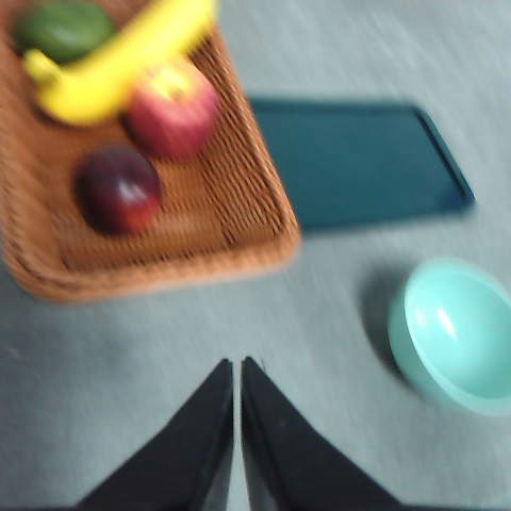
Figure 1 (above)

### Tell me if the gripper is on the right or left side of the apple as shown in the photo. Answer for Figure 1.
right

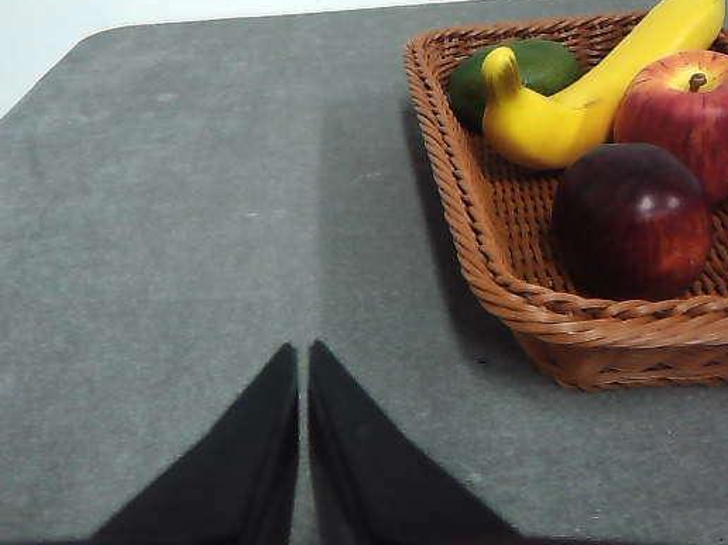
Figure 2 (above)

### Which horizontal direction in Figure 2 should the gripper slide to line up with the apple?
right

